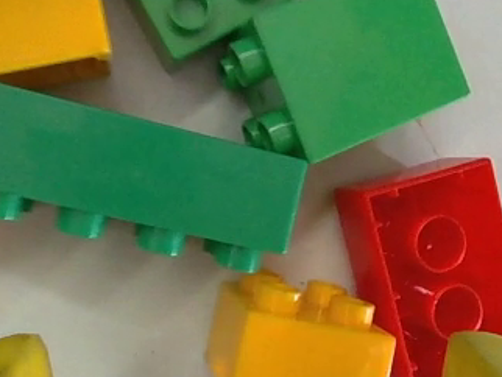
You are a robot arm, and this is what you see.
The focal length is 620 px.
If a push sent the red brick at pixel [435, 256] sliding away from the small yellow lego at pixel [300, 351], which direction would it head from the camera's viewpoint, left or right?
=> Right
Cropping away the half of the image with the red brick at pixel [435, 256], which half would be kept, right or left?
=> Left
